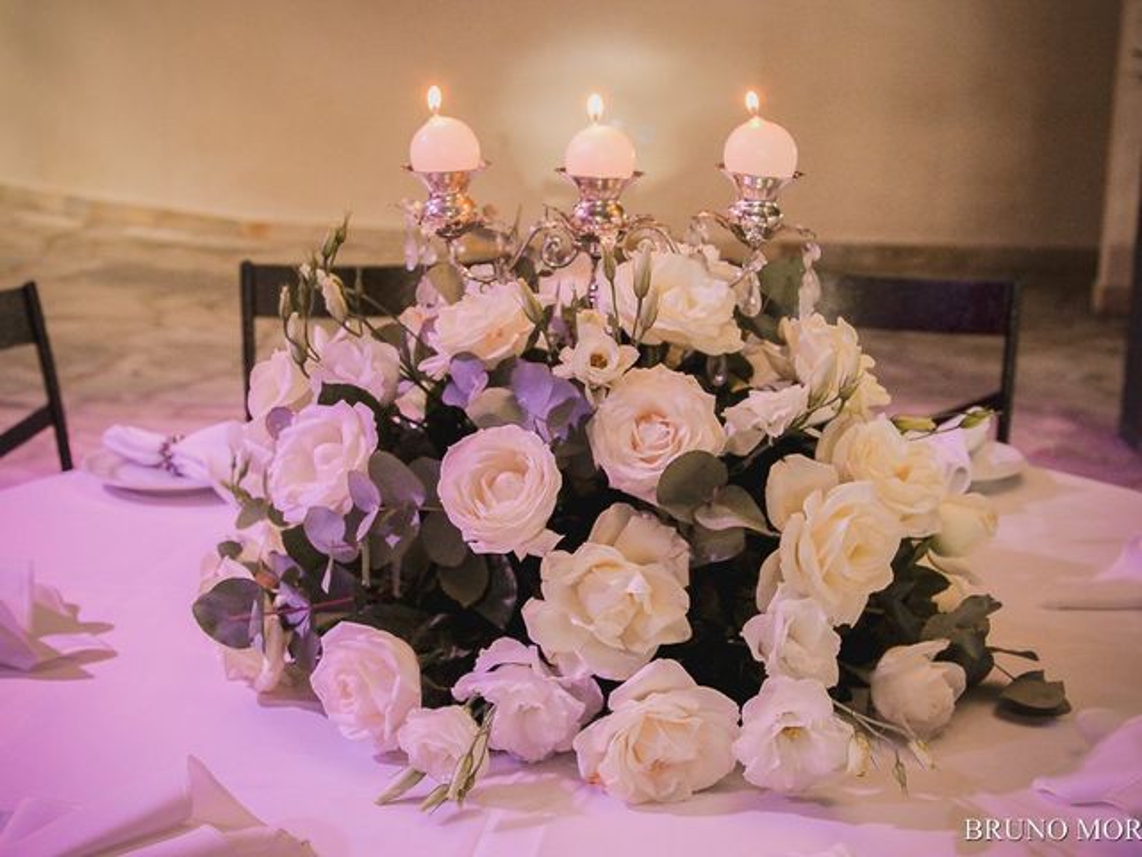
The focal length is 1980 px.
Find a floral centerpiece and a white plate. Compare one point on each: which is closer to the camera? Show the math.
Floral centerpiece: at (602, 527), depth: about 144.9 cm
White plate: at (136, 475), depth: about 199.9 cm
Depths: 144.9 < 199.9
Closer to the camera: floral centerpiece
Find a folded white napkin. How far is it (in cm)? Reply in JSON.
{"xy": [177, 450], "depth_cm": 200.5}
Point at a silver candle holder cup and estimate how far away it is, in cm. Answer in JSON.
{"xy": [450, 200], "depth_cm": 165.9}
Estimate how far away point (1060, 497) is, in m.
1.99
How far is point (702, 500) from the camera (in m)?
1.44
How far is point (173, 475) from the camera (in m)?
2.01
